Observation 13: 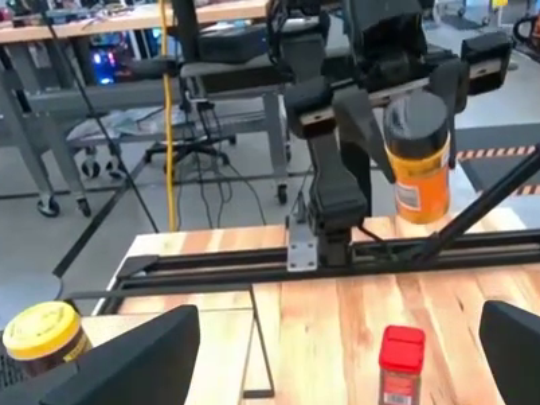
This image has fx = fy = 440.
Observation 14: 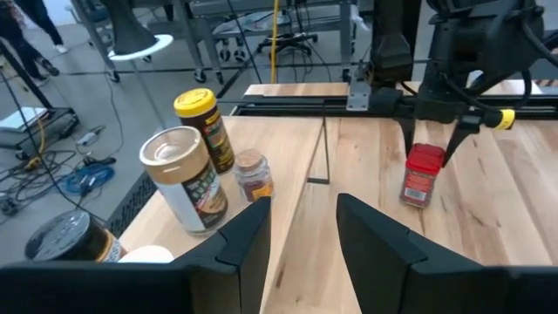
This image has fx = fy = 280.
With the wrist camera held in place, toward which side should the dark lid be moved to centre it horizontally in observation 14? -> Right.
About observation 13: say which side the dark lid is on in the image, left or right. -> Right.
